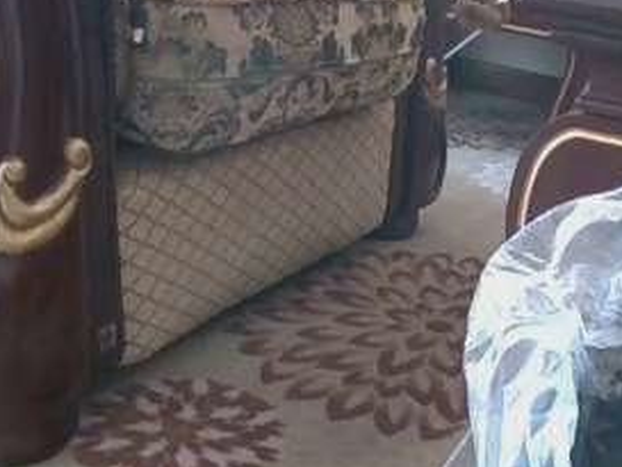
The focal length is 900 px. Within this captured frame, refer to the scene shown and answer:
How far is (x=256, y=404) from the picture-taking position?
1.03 metres

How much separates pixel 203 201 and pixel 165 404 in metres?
0.23

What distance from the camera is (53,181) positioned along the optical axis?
818mm

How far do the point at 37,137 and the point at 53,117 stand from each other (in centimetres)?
2.2

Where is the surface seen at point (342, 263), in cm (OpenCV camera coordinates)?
(5.2, 4.8, 142.1)

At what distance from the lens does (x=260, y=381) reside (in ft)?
3.51

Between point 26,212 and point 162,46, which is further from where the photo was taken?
point 162,46

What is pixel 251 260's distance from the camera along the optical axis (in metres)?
1.15

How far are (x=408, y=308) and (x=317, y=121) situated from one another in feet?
0.98

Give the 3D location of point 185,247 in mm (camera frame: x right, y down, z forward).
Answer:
(-134, 17, 1026)

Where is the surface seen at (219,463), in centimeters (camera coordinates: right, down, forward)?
(-9.1, 23.3, 91.5)

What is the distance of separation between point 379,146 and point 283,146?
0.28m

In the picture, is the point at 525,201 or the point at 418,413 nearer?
the point at 525,201

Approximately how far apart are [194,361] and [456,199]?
0.82 meters

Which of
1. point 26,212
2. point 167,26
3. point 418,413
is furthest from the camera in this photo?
point 418,413

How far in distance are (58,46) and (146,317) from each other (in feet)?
1.04

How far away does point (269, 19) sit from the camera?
3.154 feet

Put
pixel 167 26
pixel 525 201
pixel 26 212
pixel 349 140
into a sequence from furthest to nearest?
pixel 349 140, pixel 167 26, pixel 26 212, pixel 525 201

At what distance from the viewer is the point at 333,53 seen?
1062mm

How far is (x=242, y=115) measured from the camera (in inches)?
38.24

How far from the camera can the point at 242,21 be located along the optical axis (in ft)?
3.06

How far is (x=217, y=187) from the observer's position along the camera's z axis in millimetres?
1044
